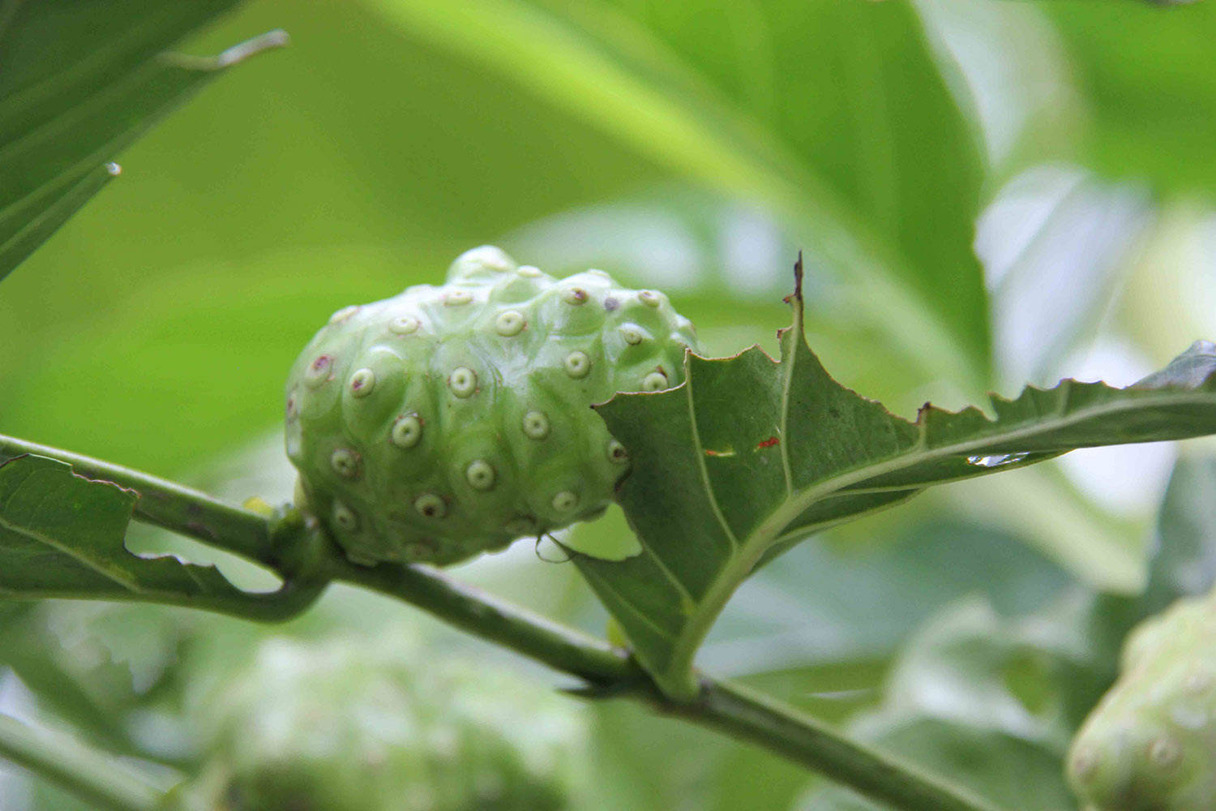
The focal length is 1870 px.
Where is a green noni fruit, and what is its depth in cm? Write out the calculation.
Pixel: (473, 407)
Endpoints: (301, 480), (681, 316)
Span in the image = √((681 − 301)² + (480 − 316)²) = 414 px
Physical span ≈ 6.3 cm
Distance from the camera = focal length × physical span ÷ span in the image = 1870 × 6.3 ÷ 414 = 28.5 cm
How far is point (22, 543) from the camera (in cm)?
27.5
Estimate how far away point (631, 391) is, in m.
0.283
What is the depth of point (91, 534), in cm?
27.5
